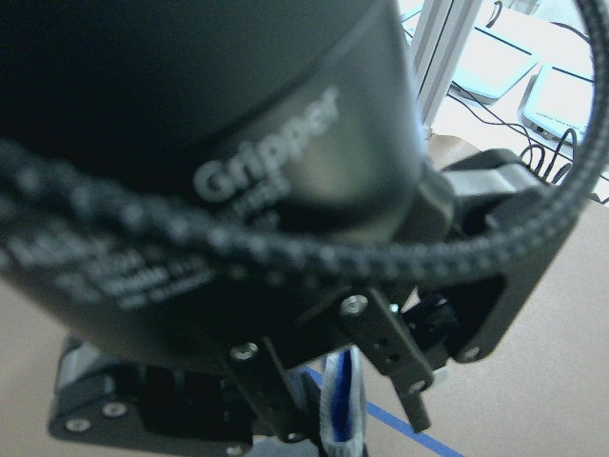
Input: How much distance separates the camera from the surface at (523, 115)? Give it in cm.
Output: about 83.3 cm
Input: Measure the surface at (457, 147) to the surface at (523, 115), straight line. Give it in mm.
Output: about 295 mm
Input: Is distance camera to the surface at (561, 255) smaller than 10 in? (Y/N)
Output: N
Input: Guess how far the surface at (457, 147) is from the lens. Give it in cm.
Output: about 63.4 cm
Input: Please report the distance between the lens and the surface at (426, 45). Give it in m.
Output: about 0.533 m
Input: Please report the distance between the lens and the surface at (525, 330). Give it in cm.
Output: about 47.6 cm
